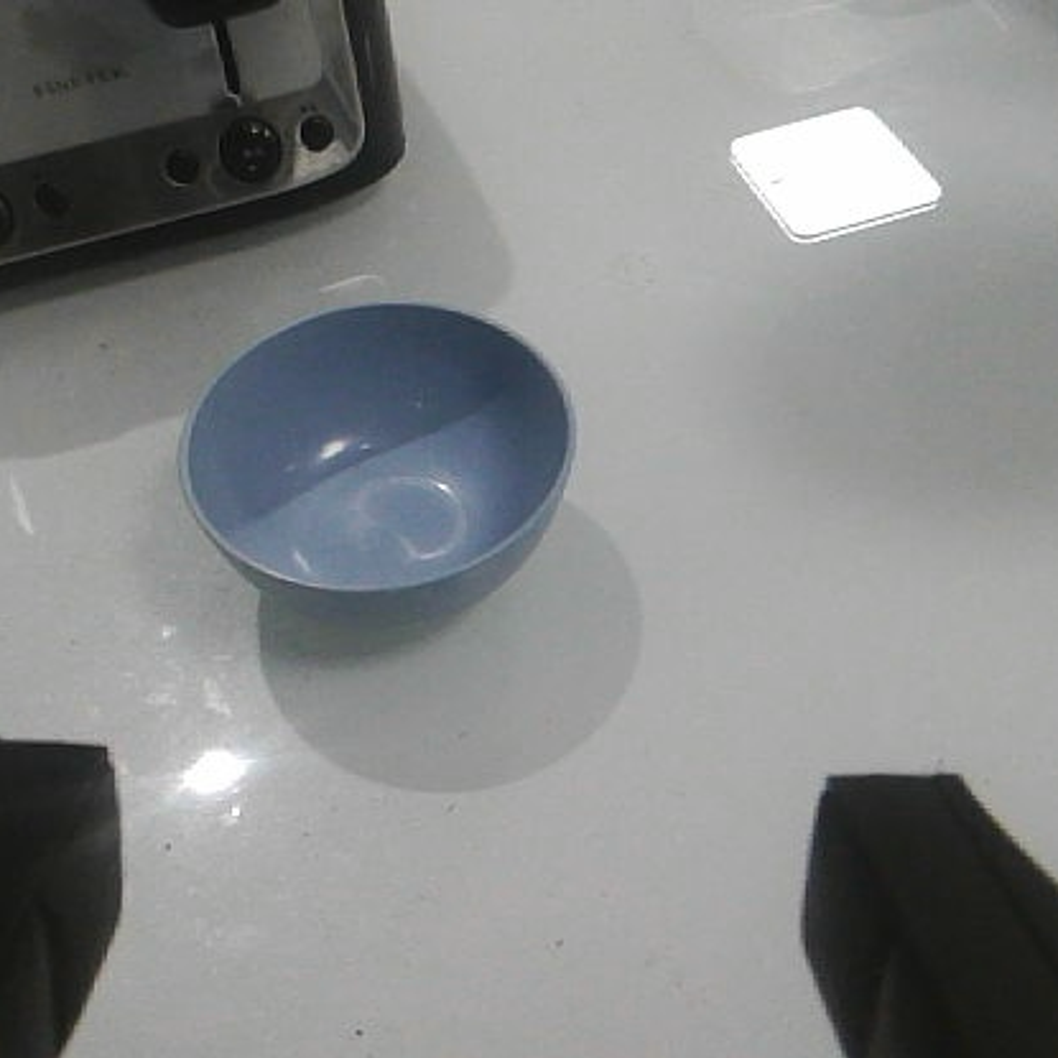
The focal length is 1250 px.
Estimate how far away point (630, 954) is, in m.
0.367
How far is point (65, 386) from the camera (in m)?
0.529
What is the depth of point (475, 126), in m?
0.630
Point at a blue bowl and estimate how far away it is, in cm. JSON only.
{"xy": [376, 460], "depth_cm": 48.1}
